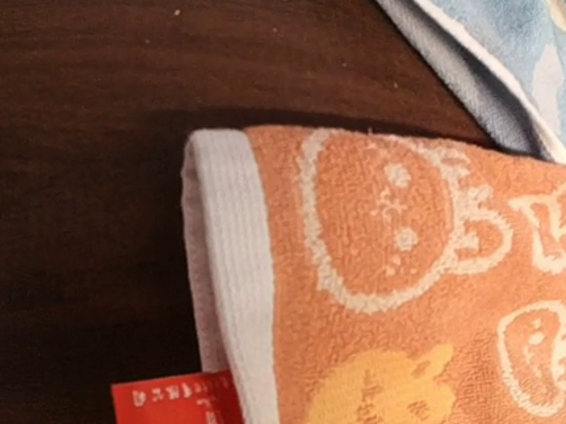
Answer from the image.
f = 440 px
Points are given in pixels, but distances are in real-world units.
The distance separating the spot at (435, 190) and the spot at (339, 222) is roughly 1.2 in.
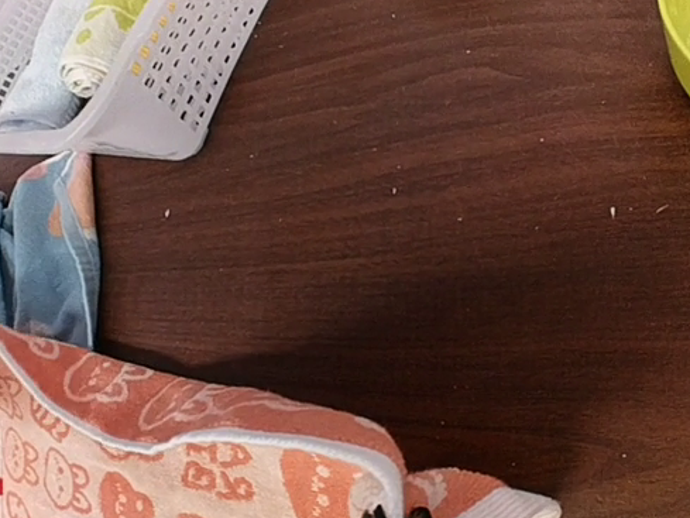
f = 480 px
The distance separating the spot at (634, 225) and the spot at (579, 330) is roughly 2.1 in.
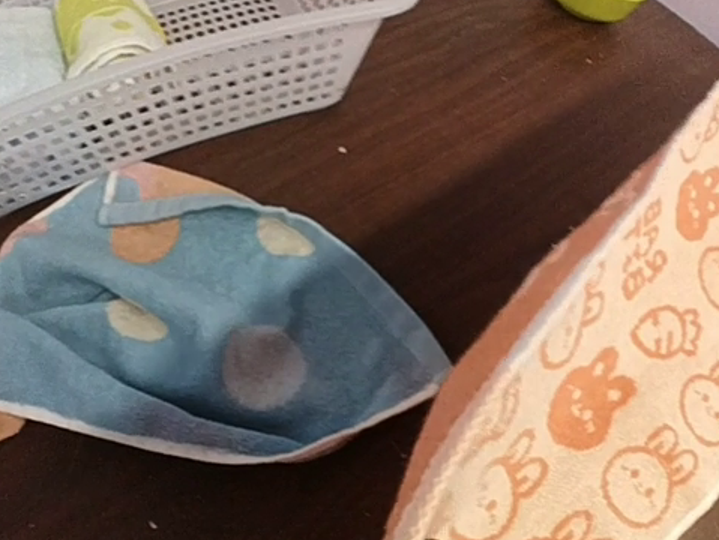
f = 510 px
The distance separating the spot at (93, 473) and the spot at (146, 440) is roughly 1.9 in.
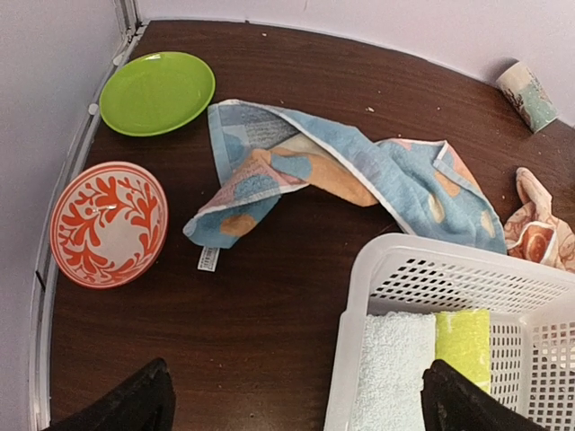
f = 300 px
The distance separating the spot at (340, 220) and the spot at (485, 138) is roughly 13.3 in.
